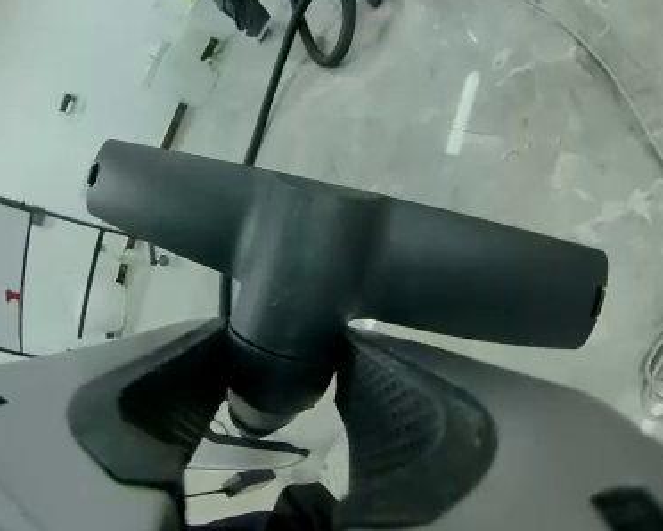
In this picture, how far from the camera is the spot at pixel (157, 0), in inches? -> 54.3 inches.
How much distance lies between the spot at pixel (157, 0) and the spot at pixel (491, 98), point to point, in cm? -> 297.6 centimetres.
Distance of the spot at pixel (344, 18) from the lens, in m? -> 0.500 metres.
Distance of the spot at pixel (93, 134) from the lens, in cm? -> 168.4 centimetres.
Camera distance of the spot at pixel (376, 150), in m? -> 0.536 metres.
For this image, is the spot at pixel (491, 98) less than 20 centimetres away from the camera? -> No.
